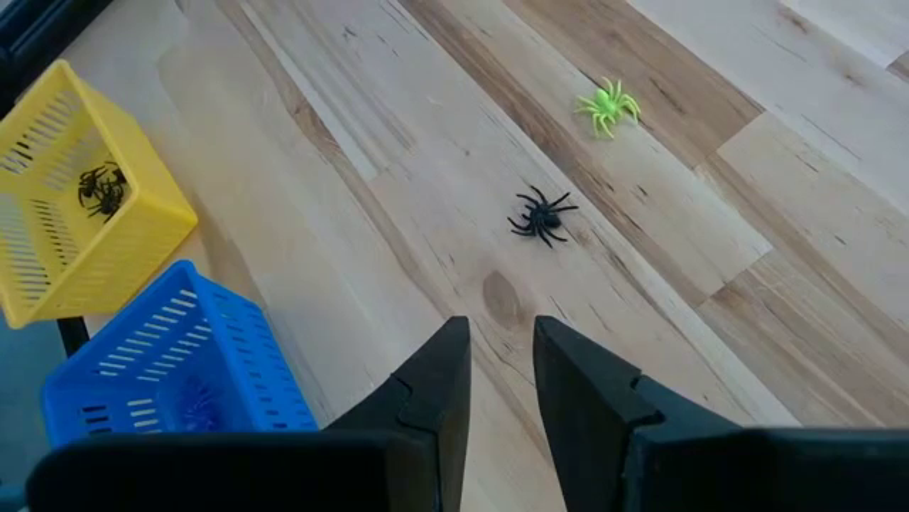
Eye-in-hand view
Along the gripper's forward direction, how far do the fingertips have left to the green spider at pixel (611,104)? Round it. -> Roughly 15 cm
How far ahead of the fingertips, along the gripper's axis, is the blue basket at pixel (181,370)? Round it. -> Roughly 15 cm
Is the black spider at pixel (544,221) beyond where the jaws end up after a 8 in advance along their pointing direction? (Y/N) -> N
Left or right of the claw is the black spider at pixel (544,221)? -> Right
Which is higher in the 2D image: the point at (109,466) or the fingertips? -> The fingertips
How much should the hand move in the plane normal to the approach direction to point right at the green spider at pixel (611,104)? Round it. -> Right by 7 cm, up by 5 cm
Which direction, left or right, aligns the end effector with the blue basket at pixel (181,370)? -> Left
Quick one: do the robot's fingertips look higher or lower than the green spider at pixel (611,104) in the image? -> Lower
